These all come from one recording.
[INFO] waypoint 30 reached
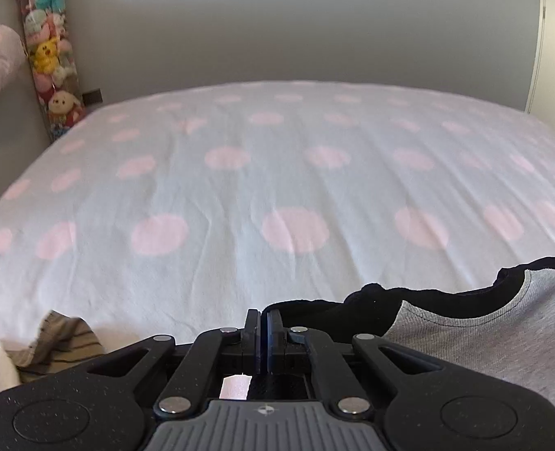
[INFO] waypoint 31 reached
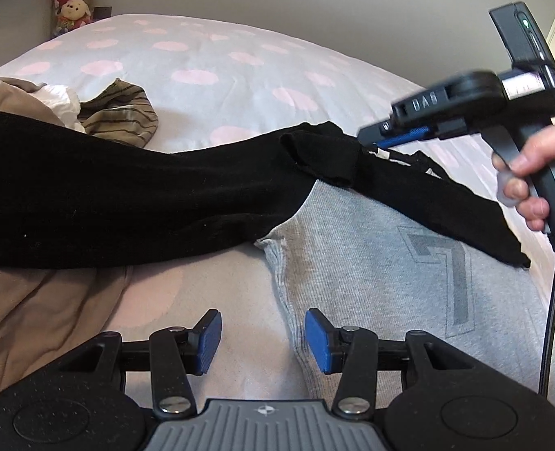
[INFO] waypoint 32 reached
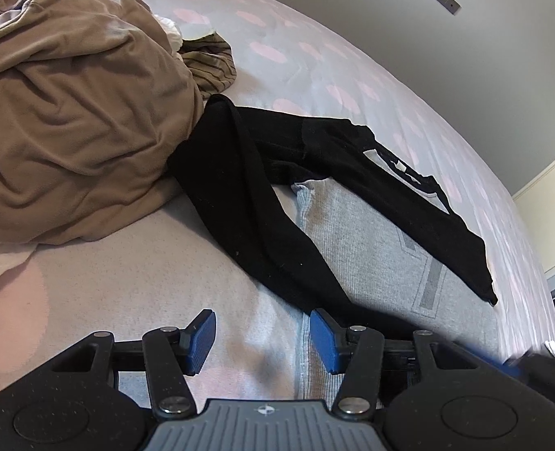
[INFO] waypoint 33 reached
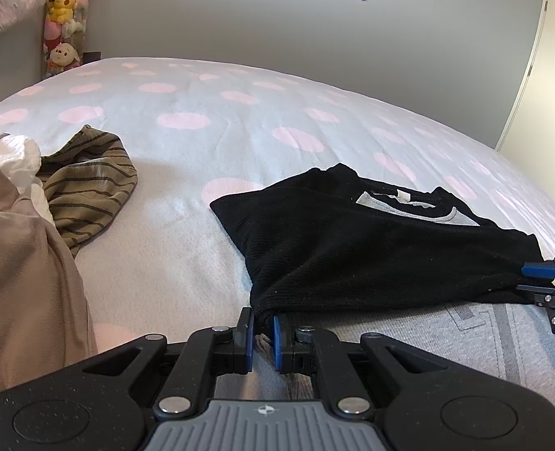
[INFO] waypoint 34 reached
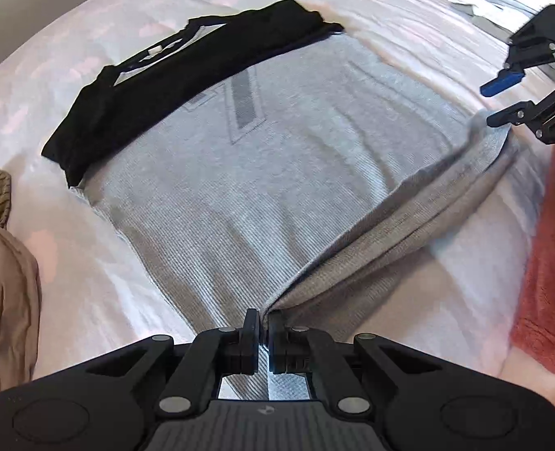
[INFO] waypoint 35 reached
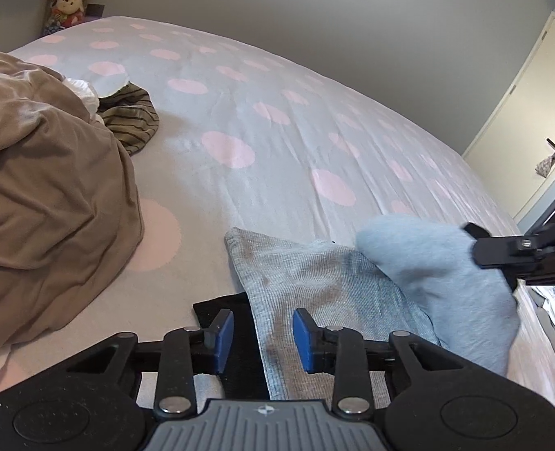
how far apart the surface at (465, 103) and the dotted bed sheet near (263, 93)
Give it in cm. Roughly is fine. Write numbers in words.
two hundred eighteen centimetres
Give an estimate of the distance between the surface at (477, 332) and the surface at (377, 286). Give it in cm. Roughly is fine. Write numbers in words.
eleven centimetres
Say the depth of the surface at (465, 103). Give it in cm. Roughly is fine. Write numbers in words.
one hundred ninety-five centimetres
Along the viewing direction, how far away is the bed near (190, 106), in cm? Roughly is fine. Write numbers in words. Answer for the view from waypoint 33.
forty-two centimetres
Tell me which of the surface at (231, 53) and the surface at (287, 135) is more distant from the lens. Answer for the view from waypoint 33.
the surface at (231, 53)
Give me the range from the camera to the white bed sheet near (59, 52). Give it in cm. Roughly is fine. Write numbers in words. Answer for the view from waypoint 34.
forty-seven centimetres
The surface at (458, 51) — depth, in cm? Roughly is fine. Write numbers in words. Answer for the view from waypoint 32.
one hundred forty-five centimetres
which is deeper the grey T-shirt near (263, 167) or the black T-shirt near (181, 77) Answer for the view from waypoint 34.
the black T-shirt
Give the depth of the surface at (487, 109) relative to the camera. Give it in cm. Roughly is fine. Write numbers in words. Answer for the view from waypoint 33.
one hundred eighty centimetres
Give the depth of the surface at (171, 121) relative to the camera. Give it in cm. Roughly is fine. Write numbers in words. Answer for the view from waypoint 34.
thirty centimetres
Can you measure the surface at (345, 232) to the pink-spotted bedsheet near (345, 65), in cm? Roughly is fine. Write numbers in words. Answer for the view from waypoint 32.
fifty-six centimetres
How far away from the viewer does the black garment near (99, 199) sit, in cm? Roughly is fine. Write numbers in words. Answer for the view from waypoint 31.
fifteen centimetres
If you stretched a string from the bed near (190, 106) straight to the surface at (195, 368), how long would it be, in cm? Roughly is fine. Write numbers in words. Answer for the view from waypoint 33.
forty-two centimetres
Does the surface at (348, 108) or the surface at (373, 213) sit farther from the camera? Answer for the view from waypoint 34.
the surface at (348, 108)
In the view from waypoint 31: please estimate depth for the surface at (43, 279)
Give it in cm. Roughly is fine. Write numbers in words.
twelve centimetres
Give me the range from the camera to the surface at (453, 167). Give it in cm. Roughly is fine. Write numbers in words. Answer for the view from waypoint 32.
sixty-eight centimetres
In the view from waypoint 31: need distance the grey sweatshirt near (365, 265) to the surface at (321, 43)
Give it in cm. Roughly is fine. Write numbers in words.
one hundred seventy-eight centimetres
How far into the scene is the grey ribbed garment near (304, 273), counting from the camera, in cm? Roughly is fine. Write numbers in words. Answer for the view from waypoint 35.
twenty-five centimetres
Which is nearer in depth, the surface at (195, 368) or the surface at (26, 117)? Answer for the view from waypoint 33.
the surface at (195, 368)
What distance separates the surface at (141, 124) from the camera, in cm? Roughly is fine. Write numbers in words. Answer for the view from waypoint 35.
thirty centimetres
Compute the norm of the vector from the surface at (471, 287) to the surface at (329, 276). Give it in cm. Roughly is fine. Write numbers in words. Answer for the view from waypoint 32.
thirty centimetres
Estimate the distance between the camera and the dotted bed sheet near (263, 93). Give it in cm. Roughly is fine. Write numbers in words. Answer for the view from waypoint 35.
fifty-seven centimetres
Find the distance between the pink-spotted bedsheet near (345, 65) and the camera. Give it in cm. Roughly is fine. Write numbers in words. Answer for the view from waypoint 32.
sixty-seven centimetres
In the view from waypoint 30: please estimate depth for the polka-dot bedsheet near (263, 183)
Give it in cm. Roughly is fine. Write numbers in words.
thirty-nine centimetres
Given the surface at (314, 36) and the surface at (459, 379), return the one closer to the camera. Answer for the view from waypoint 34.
the surface at (459, 379)
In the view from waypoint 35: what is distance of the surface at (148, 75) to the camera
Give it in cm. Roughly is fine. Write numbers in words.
forty-four centimetres
